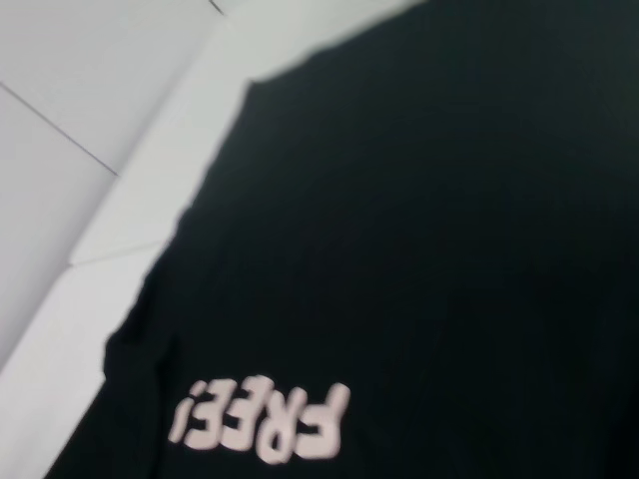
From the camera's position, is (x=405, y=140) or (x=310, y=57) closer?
(x=405, y=140)

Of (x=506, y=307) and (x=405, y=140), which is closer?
(x=506, y=307)

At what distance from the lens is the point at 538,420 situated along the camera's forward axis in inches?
11.55

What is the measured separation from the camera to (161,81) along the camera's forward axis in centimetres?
105.6

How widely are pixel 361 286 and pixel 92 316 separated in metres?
0.42

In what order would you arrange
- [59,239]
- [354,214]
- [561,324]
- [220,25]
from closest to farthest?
[561,324]
[354,214]
[59,239]
[220,25]

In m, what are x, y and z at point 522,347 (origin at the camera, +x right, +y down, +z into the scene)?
(0.104, 0.057, 0.322)

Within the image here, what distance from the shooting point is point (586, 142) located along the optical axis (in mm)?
381

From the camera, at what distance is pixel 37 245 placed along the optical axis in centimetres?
90.7

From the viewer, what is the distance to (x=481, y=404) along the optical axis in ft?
1.04

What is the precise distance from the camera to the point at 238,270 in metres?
0.56

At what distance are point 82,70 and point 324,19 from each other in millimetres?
416

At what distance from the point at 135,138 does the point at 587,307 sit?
87.5cm

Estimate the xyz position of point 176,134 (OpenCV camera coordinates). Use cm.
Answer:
(-22.5, -16.1, 91.6)

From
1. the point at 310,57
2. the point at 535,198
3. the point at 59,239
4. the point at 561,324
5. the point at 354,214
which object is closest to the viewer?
the point at 561,324

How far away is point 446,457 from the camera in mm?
314

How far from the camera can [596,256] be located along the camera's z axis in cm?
32.7

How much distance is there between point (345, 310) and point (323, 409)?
0.241 feet

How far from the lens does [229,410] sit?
450 millimetres

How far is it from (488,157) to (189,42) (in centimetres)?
80.2

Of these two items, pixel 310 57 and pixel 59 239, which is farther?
pixel 59 239

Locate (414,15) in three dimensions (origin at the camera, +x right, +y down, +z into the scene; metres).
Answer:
(0.095, -0.239, 0.645)
